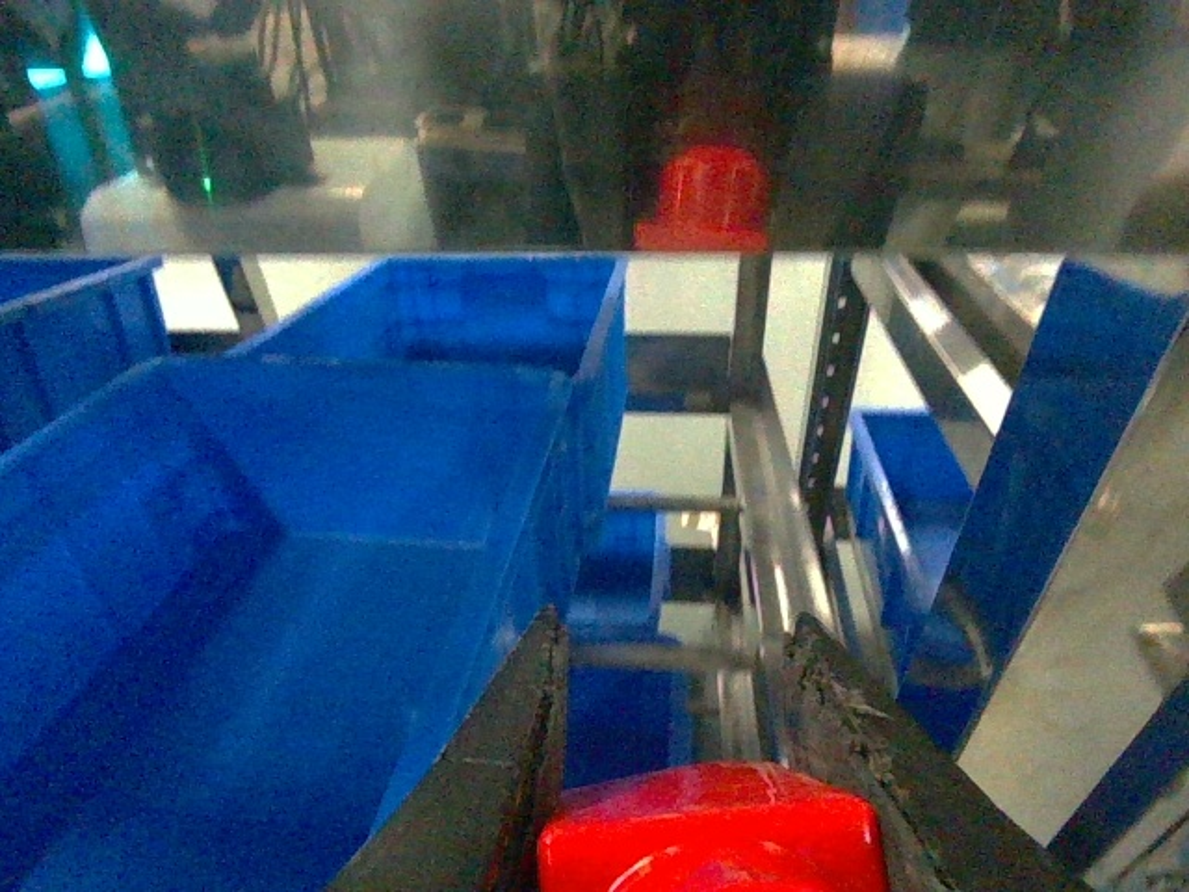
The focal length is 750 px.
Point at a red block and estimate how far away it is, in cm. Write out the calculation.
Pixel: (705, 835)
Opposite edges: (547, 826), (877, 826)
Apparent size = 877 - 547 = 330 px
Real size ≈ 3.2 cm
Distance = focal length · real size / apparent size = 750 · 3.2 / 330 = 7.3 cm
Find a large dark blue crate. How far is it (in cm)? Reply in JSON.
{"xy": [318, 558], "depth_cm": 61.3}
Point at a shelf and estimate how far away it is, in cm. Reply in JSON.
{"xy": [753, 463], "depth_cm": 76.8}
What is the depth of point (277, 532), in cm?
64.0
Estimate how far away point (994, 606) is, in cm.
15.9
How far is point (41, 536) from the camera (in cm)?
46.6
